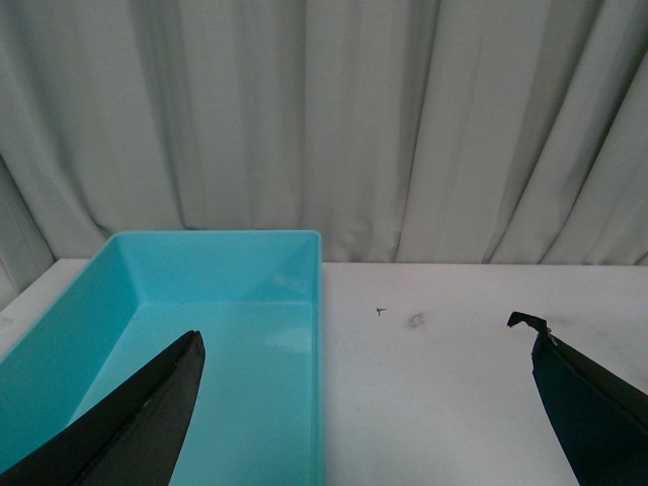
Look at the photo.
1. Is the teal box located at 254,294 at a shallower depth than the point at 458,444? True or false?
false
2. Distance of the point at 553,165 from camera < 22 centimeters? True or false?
false
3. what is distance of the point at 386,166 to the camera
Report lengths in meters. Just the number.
0.50
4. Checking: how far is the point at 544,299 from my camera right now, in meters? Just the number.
0.54
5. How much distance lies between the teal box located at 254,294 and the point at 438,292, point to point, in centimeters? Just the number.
25
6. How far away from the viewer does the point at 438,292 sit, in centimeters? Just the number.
55
